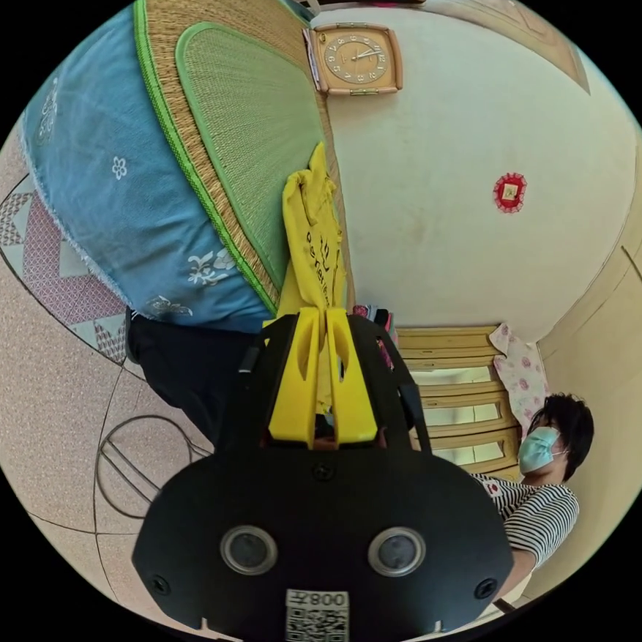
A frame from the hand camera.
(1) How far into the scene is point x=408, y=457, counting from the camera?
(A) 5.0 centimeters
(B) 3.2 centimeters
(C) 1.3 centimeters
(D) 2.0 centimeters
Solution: A
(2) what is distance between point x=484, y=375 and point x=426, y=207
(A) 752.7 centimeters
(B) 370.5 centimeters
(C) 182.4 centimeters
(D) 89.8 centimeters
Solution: C
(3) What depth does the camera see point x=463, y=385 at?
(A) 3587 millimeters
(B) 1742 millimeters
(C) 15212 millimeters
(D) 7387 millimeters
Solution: B
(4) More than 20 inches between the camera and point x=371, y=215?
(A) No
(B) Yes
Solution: B
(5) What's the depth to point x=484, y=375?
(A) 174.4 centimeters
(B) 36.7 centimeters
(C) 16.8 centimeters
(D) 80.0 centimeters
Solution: A
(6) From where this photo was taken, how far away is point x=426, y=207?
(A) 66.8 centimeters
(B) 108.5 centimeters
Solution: B
